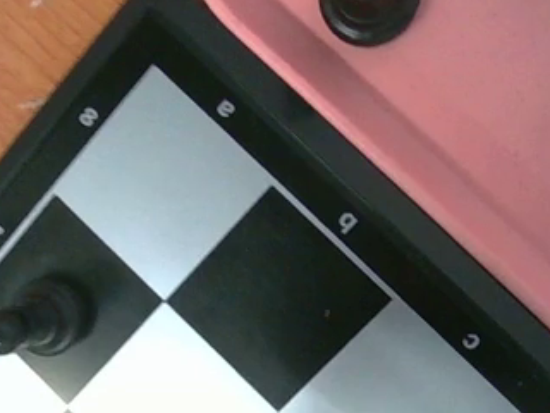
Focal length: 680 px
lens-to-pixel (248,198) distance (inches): 5.2
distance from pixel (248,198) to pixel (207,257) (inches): 0.6
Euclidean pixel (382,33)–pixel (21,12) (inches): 3.2
